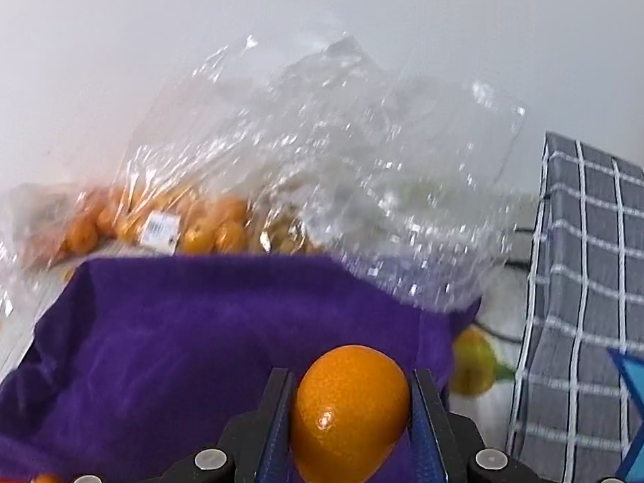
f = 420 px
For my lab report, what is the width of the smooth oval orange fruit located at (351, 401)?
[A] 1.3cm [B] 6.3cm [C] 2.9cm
C
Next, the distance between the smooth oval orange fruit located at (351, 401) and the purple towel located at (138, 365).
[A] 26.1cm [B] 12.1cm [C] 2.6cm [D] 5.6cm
A
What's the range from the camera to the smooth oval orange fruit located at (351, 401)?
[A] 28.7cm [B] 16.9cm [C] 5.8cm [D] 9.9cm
D
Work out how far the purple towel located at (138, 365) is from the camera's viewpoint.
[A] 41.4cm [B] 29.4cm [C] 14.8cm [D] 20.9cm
B
